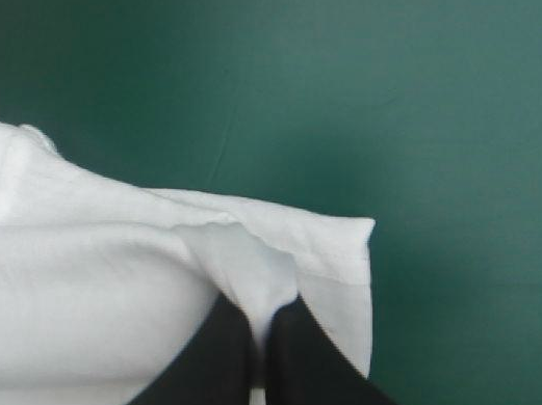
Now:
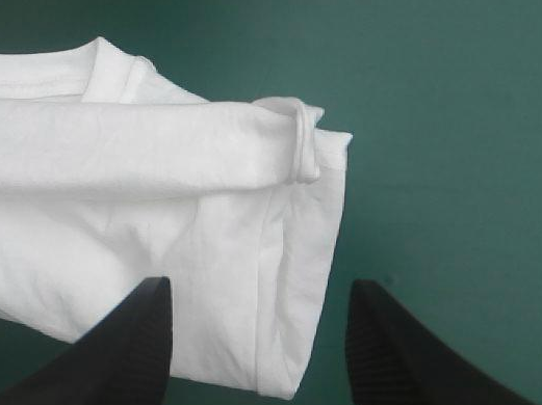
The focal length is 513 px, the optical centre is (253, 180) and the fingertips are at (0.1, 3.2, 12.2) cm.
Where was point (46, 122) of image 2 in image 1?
out of view
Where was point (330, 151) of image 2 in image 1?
[340, 254]
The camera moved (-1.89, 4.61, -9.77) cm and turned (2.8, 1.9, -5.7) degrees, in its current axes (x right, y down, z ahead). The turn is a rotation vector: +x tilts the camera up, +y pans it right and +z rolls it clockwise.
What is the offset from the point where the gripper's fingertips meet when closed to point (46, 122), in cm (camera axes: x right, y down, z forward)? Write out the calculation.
Match in image 1: out of view, so can't triangulate
Depth ≈ 24.9 cm
Right of the camera = (x − centre x) × depth / focal length = (46 − 253) × 24.9 / 513 = -10.0 cm
Down from the camera = (y − centre y) × depth / focal length = (122 − 180) × 24.9 / 513 = -2.8 cm
Offset = (right, down, depth) − fingertips = (-10.0, -2.8, 24.9) − (0.1, 3.2, 12.2) = (-10.1, -6.0, 12.7) cm
Between the fingers? no
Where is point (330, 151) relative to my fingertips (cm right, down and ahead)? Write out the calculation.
Match in image 1: (340, 254)
Lens distortion: small
With the camera's turn undone = (340, 254) rotated by (-2.8, -1.9, 5.7) degrees = (314, 287)
Shift in y = 287 − 151 = 136 px
Pixels from centre = 287 − 180 = 107 px
Depth = (focal length × move down − pixels from centre × move ahead) / shift = (513 × 4.61 − 107 × (-9.77)) / 136 = (2364.93 − (-1045.39)) / 136 = 3410.32 / 136 = 25.1 cm
Right of the camera = (x − centre x) × depth / focal length = (330 − 253) × 25.1 / 513 = 3.8 cm
Down from the camera = (y − centre y) × depth / focal length = (151 − 180) × 25.1 / 513 = -1.4 cm
Offset = (right, down, depth) − fingertips = (3.8, -1.4, 25.1) − (0.1, 3.2, 12.2) = (3.7, -4.6, 12.9) cm
Between the fingers? no
